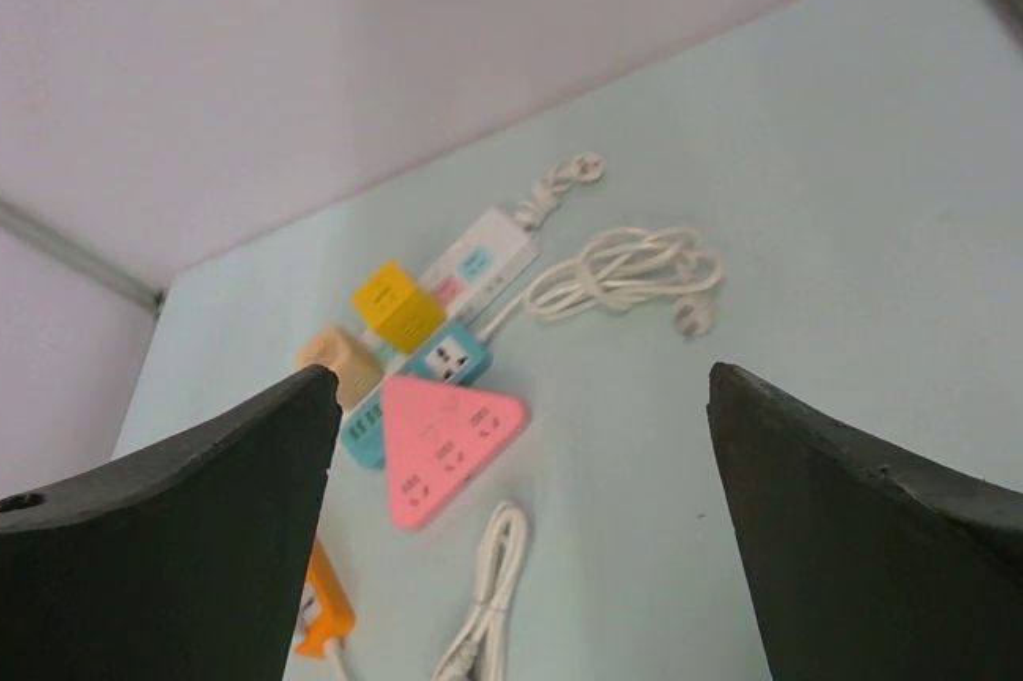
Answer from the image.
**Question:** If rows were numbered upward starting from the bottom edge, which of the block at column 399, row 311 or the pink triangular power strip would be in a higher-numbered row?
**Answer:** The block.

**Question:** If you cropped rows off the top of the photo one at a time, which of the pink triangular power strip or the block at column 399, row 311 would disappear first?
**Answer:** The block.

